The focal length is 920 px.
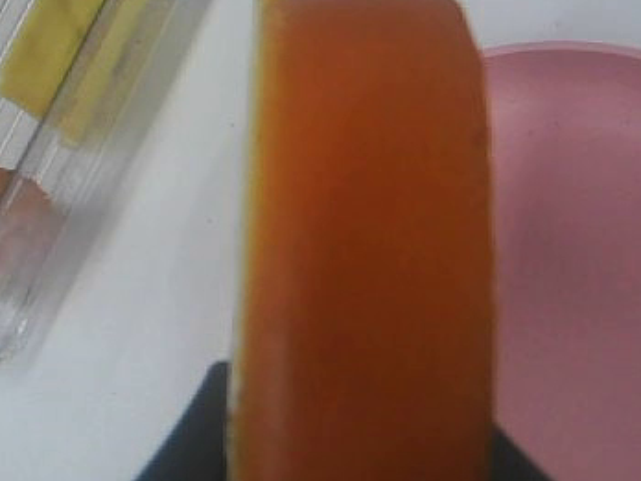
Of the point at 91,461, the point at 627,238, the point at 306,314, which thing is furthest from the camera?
the point at 91,461

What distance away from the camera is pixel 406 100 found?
75mm

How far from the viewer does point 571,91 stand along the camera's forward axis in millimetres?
322

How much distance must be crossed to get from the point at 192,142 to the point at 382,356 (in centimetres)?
29.8

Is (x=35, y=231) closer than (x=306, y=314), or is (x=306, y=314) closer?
(x=306, y=314)

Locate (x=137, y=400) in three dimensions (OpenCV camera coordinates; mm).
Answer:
(-67, 58, 340)

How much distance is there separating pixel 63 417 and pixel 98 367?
0.021 metres

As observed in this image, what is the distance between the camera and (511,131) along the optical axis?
0.326 m

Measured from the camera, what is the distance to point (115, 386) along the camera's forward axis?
34.3 centimetres

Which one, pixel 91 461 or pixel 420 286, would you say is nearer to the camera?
pixel 420 286

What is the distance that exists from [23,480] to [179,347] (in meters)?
0.073

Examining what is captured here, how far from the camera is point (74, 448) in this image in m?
0.340

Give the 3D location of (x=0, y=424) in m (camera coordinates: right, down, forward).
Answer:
(-0.119, 0.068, 0.348)

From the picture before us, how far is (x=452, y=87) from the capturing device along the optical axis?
0.253 feet

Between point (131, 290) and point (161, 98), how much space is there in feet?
0.258

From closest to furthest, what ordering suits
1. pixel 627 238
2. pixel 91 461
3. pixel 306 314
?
pixel 306 314 < pixel 627 238 < pixel 91 461

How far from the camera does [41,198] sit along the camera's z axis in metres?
0.339

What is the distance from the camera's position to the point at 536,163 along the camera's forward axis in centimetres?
32.4

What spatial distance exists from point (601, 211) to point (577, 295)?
0.101ft

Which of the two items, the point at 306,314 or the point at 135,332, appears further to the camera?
the point at 135,332

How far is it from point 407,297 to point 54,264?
1.008 ft

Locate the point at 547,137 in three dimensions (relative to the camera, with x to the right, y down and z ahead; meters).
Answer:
(0.080, -0.036, 0.324)

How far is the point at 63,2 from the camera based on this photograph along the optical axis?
1.003 ft
